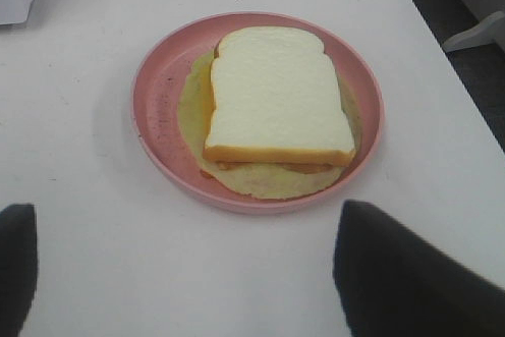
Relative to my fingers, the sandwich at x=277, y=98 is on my right.
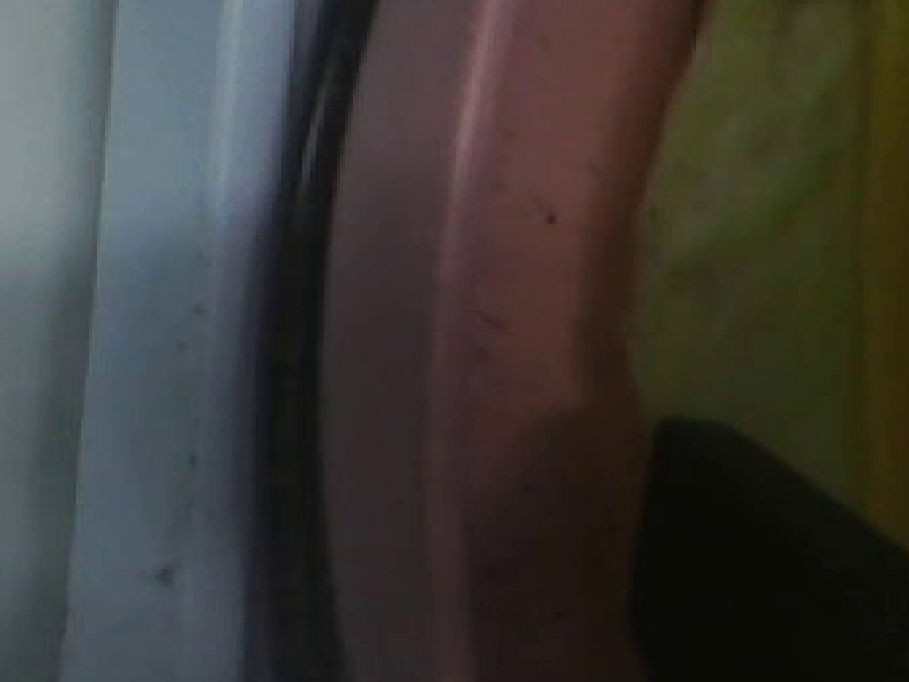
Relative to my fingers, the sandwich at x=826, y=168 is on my right.
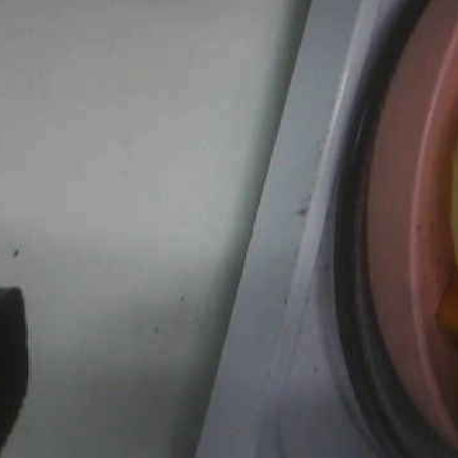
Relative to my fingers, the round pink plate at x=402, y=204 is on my right.
